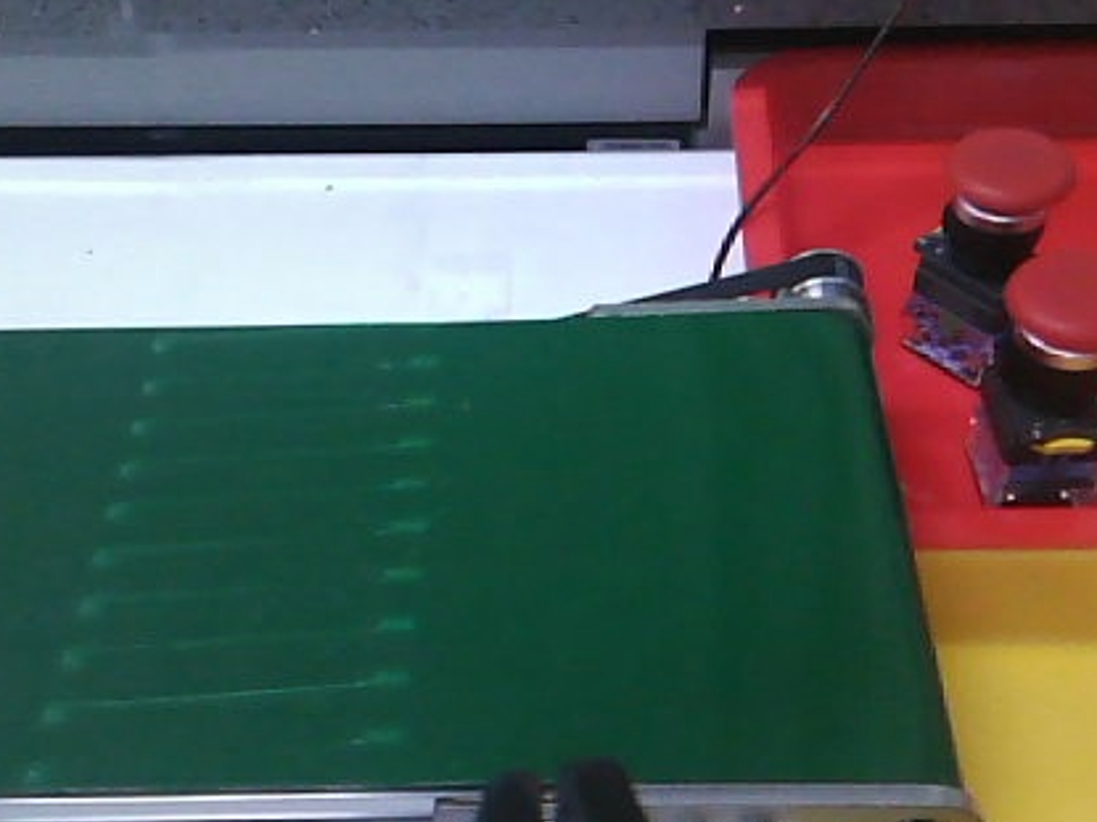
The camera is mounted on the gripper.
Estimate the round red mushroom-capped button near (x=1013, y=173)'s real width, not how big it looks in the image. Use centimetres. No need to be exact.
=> 4 centimetres
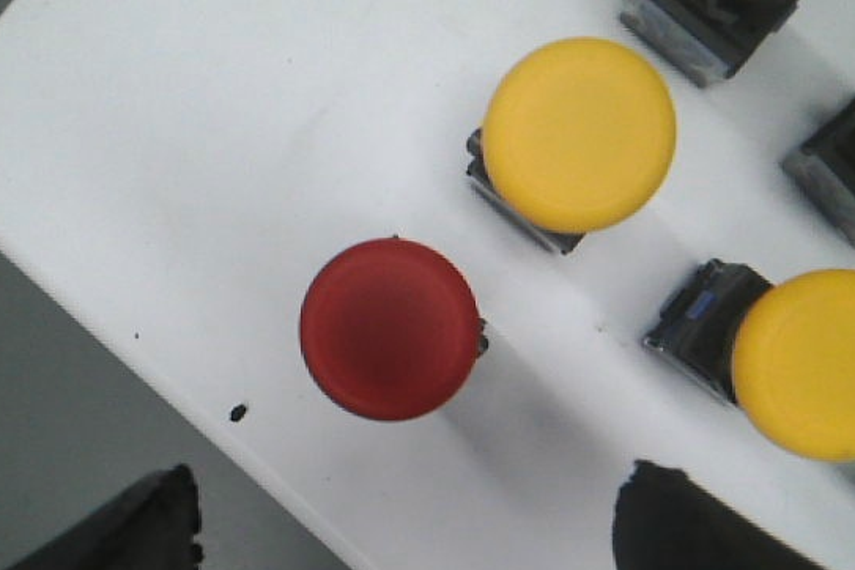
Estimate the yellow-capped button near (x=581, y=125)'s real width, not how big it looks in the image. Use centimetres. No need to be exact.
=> 4 centimetres
